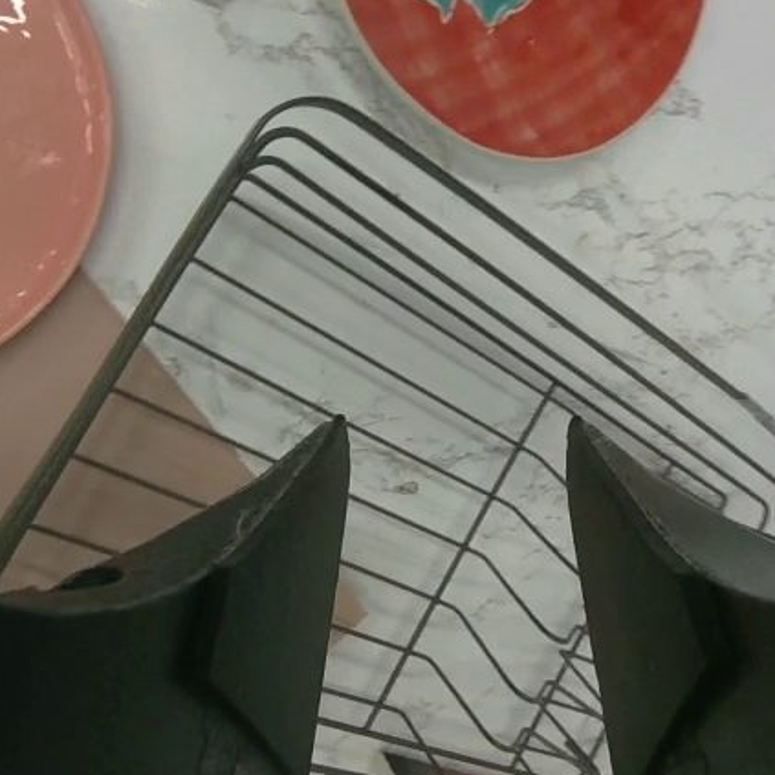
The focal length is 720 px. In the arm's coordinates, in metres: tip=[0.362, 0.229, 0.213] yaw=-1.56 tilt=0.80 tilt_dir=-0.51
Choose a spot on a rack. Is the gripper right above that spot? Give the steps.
Rack: at (343, 275)
Spot straight below the gripper: (257, 319)
Error right in the image ≈ 0.042 m
Error up in the image ≈ 0.018 m
Image right, in the arm's axes = (cos(yaw), sin(yaw)) = (cos(-1.56), sin(-1.56)) = (0.011, -1.000)
Image up, in the arm's axes = (-sin(yaw), cos(yaw)) = (1.000, 0.011)
Move = error right · image right + error up · image up = 0.042 · (0.011, -1.000) + 0.018 · (1.000, 0.011) = (0.018, -0.042) m
Goal = tip + move = (0.362, 0.229) + (0.018, -0.042) = (0.380, 0.187) m
Distance to move = √(0.018² + (-0.042)²) = 0.046 m
Lined up (within 0.02 m)? 0.046 ≥ 0.02, so no
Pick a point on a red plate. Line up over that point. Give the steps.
Red plate: at (546, 83)
Spot straight below the gripper: (257, 319)
Error right in the image ≈ 0.148 m
Error up in the image ≈ 0.111 m
Image right, in the arm's axes = (cos(yaw), sin(yaw)) = (cos(-1.56), sin(-1.56)) = (0.011, -1.000)
Image up, in the arm's axes = (-sin(yaw), cos(yaw)) = (1.000, 0.011)
Move = error right · image right + error up · image up = 0.148 · (0.011, -1.000) + 0.111 · (1.000, 0.011) = (0.113, -0.147) m
Goal = tip + move = (0.362, 0.229) + (0.113, -0.147) = (0.475, 0.082) m
Distance to move = √(0.113² + (-0.147)²) = 0.185 m
Lined up already (within 0.02 m)? 0.185 ≥ 0.02, so no
